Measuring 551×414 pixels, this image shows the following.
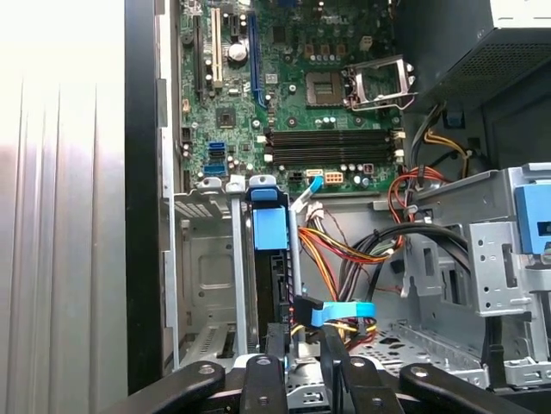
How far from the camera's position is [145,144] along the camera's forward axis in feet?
0.67

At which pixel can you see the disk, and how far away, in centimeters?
(269, 228), 22.0 centimeters

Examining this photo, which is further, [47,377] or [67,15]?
[67,15]

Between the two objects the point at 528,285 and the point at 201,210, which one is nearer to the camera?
the point at 528,285

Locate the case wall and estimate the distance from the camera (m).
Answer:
(142, 198), 0.198 m

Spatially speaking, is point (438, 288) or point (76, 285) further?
point (76, 285)

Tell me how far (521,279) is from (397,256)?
157 mm

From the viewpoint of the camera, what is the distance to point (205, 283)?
0.36m

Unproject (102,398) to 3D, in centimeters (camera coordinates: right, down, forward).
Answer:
(-17.6, 19.0, 34.1)

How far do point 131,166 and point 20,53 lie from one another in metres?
0.31

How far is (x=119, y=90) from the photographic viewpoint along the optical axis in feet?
1.25

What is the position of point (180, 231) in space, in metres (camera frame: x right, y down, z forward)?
(-0.100, 0.022, 0.357)

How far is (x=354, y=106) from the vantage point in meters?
0.38

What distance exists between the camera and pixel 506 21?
250mm

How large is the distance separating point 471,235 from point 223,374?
7.56 inches

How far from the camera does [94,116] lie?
0.38 m

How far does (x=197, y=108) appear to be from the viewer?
0.37m

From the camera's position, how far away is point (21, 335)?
0.34m

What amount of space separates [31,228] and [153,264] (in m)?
0.25
